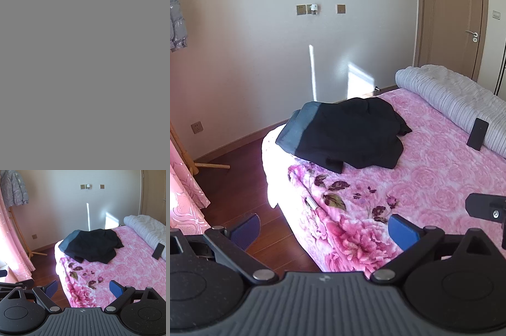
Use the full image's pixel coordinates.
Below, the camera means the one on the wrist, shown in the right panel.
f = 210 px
At what distance from the camera does the rolled grey striped quilt at (466, 103) appear?
Answer:
0.909 m
Is the distance from the camera to the black phone at (477, 134) smaller than the distance from the camera to point (395, 185)? Reply YES or NO.
Answer:
NO
What is the depth value of the pink floral bed at (439, 183)?
Answer:
0.682 m
